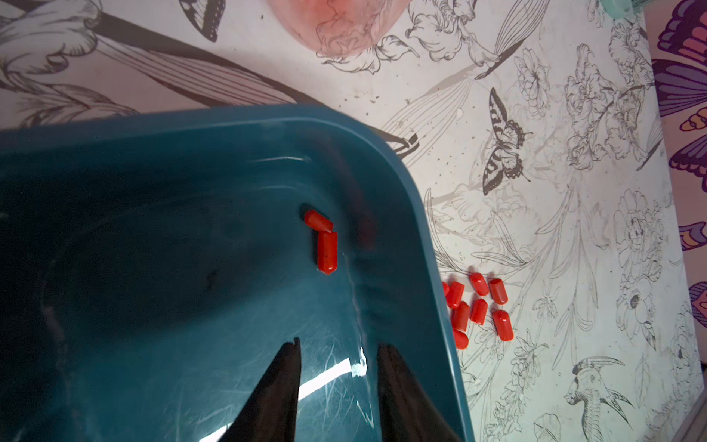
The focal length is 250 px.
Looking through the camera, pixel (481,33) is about 21.5cm away.
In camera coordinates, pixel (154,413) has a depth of 11.1cm.
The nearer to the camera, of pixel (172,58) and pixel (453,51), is pixel (172,58).
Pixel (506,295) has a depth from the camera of 21.2cm.
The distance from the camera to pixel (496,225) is 22.1cm.
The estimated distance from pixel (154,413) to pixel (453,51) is 28.3cm.
